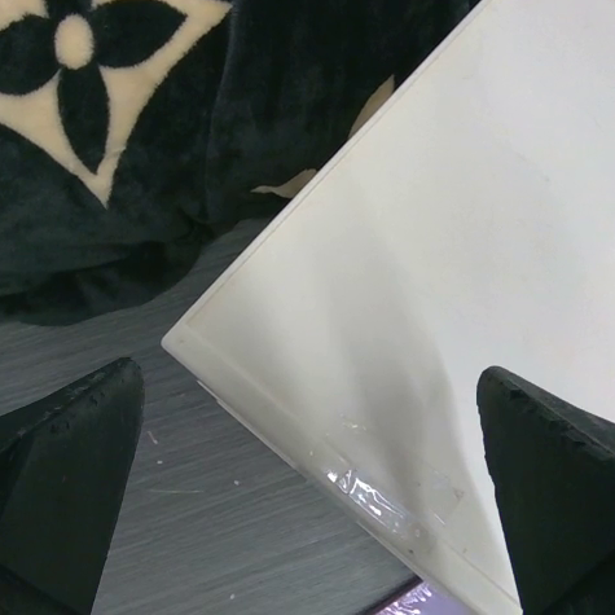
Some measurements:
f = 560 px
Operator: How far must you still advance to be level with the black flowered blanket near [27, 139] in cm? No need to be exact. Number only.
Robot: 16
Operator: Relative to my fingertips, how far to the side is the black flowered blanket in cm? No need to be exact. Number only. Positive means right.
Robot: -14
